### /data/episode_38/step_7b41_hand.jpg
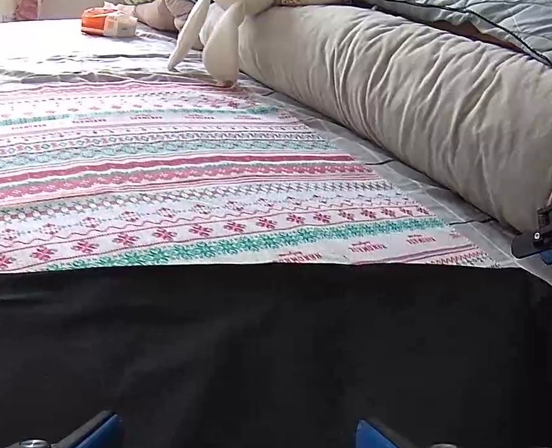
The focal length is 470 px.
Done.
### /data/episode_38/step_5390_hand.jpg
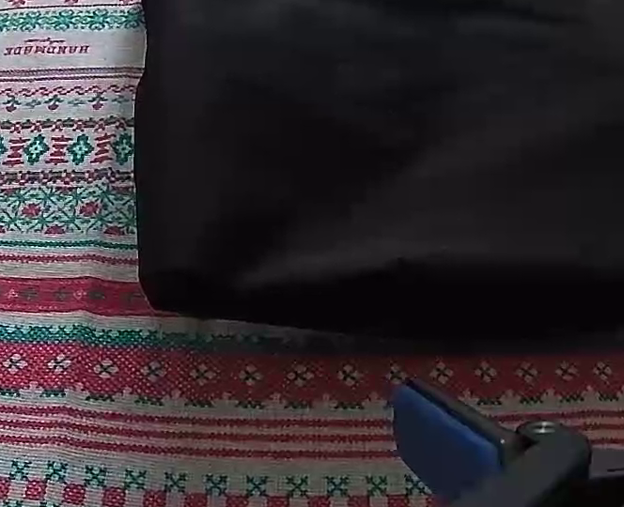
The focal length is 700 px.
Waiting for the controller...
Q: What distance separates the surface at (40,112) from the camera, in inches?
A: The depth of the surface at (40,112) is 10.5 inches.
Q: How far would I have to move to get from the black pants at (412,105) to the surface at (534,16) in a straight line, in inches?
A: The segment joining the black pants at (412,105) and the surface at (534,16) has a length of 3.9 inches.
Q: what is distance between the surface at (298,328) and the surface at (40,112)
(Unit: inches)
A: The vector from the surface at (298,328) to the surface at (40,112) has a length of 5.9 inches.
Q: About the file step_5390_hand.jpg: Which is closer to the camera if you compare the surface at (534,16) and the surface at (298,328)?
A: Of the surface at (534,16) and the surface at (298,328), the shallower in depth is the surface at (298,328).
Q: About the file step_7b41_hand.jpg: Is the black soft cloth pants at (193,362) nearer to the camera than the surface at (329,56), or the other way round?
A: The nearer to the camera, of the surface at (329,56) and the black soft cloth pants at (193,362), is the black soft cloth pants at (193,362).
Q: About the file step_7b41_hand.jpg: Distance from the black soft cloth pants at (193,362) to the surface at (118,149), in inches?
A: The Euclidean distance from the surface at (118,149) to the black soft cloth pants at (193,362) measures 11.2 inches.
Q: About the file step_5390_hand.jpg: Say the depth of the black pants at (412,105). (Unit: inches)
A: Looking through the camera, the black pants at (412,105) is about 9.4 inches away.
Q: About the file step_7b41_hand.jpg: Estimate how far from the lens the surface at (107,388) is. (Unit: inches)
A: The surface at (107,388) has a depth from the camera of 7.0 inches.
